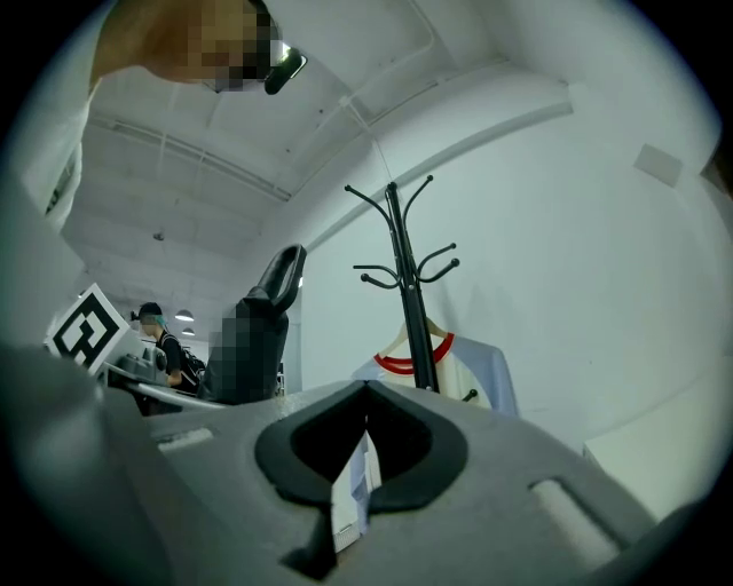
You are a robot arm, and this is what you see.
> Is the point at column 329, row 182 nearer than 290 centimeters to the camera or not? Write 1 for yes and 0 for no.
1
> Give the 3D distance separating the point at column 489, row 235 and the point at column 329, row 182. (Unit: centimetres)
roughly 169.2 centimeters
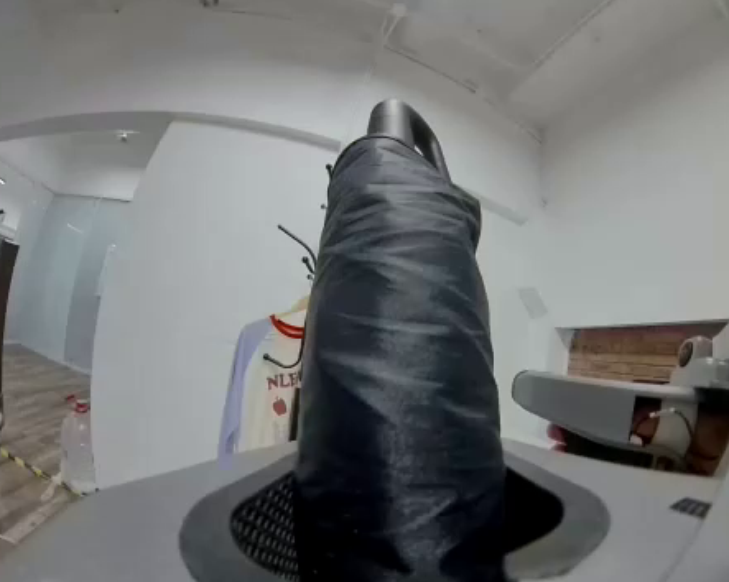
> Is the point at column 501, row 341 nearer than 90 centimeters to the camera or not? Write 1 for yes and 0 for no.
0
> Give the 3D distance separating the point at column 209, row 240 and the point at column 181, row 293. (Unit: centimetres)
roughly 28.7 centimeters
